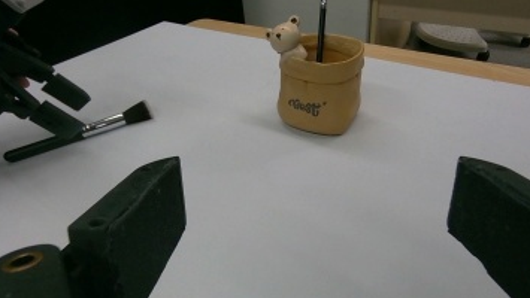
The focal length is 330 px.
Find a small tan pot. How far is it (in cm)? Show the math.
Location: (320, 90)
Endpoints: (281, 80), (358, 87)
Span in the image = √((358 - 281)² + (87 - 80)²) = 77 px
Physical span ≈ 7.2 cm
Depth = focal length · physical span / span in the image = 330 · 7.2 / 77 = 30.9 cm
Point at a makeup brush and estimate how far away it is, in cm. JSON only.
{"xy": [135, 115], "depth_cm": 36.4}
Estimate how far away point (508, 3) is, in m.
1.17
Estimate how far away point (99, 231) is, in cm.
6.1
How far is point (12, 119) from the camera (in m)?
0.40
